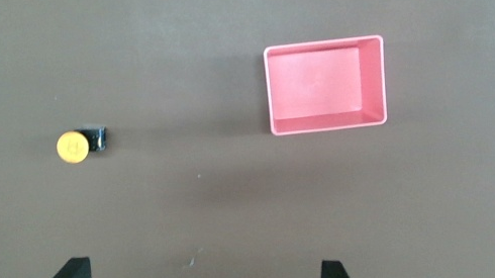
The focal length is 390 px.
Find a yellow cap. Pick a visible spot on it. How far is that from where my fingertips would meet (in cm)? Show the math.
Where the fingertips would meet: pixel (210, 270), depth ≈ 16.4 cm
Yellow cap: pixel (73, 147), depth ≈ 48.1 cm
Forward = object depth - fingertip depth = 48.1 - 16.4 = 31.7 cm
Right of the fingertips ≈ -19.0 cm
Down from the fingertips ≈ -3.6 cm
Straight-line distance = √(forward² + right² + down²) = √(31.7² + (-19.0)² + (-3.6)²) = 37.1 cm
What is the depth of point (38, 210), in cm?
57.4
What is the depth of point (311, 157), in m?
0.561
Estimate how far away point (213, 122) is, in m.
0.554
